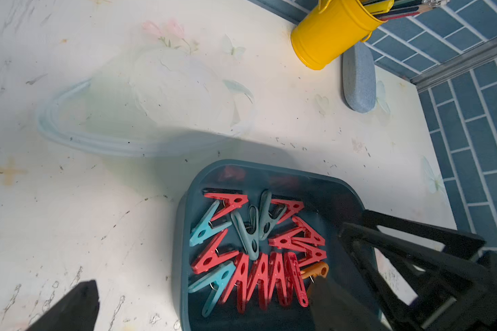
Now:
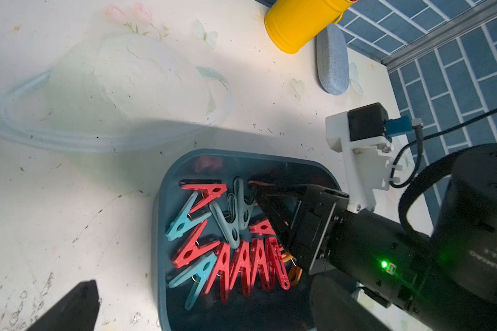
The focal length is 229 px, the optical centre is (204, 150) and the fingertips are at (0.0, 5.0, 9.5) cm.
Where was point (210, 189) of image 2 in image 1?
[231, 198]
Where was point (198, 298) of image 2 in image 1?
[215, 306]
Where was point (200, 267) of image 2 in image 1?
[218, 275]
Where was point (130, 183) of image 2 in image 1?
[156, 187]
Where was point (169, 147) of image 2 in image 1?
[194, 156]
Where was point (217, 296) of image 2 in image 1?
[234, 306]
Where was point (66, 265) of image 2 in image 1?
[94, 261]
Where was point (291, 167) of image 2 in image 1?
[313, 182]
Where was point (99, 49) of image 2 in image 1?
[134, 61]
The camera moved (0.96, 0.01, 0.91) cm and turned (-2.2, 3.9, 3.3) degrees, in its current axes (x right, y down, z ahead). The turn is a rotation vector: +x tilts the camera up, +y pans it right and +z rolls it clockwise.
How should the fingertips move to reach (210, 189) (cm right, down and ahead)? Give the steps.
In image 1: (231, 198)
Lens distortion: small
Corrected for the turn = (231, 198) rotated by (2.2, -3.9, -3.3) degrees = (218, 187)
Parallax in x = 218 − 210 = 8 px, too small to triangulate
Depth by eye ≈ 26.6 cm
Right of the camera ≈ 0.6 cm
Down from the camera ≈ 4.1 cm
Offset = (right, down, depth) − fingertips = (0.6, 4.1, 26.6) − (0.0, 5.0, 9.5) = (0.6, -0.9, 17.1) cm
Is that point where the fingertips would close? no
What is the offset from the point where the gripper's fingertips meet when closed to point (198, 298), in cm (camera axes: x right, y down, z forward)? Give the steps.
In image 1: (215, 306)
Lens distortion: small, but non-square pixels can throw off triangulation
Depth by eye ≈ 23.8 cm
Right of the camera ≈ -0.6 cm
Down from the camera ≈ 14.3 cm
Offset = (right, down, depth) − fingertips = (-0.6, 14.3, 23.8) − (0.0, 5.0, 9.5) = (-0.6, 9.3, 14.3) cm
Is that point where the fingertips would close? no
